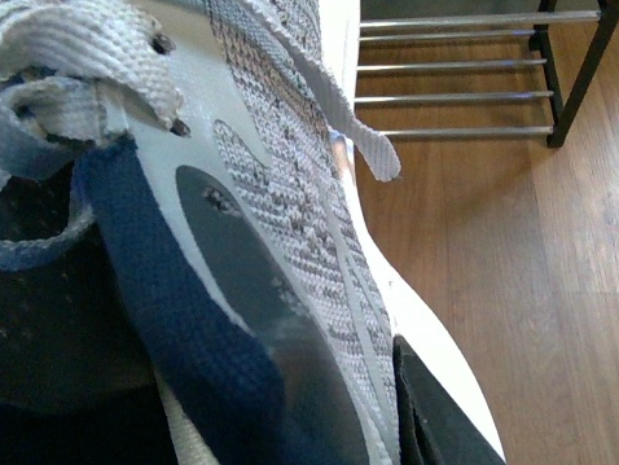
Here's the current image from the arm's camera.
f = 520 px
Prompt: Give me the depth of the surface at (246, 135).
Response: Maybe 7.7 cm.

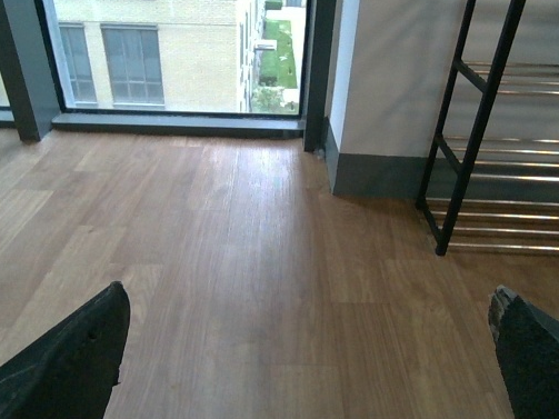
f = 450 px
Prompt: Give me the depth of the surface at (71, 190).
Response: Maybe 105.2 cm.

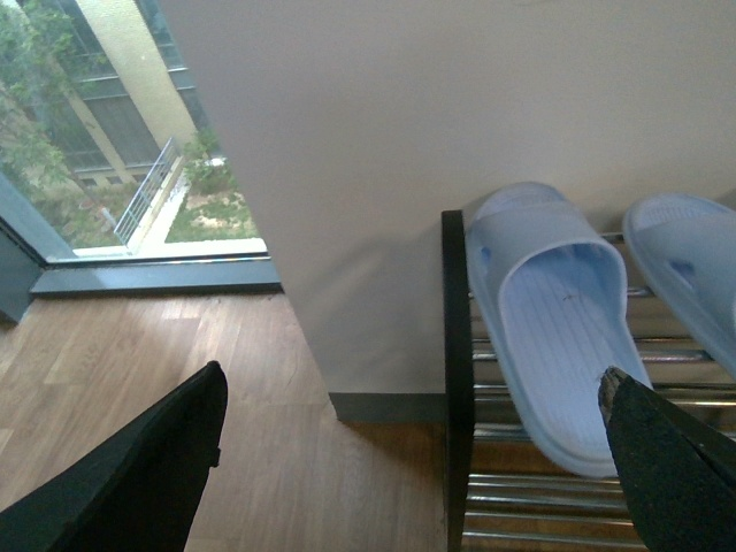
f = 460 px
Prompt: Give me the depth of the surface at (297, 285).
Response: Maybe 54.6 cm.

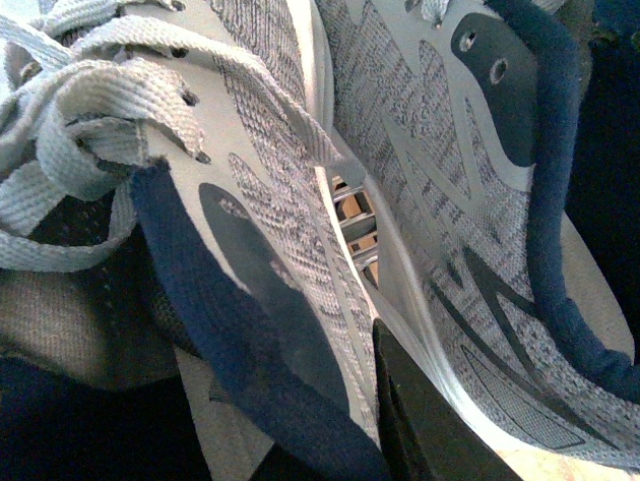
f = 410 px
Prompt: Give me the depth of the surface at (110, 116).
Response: Maybe 5.9 cm.

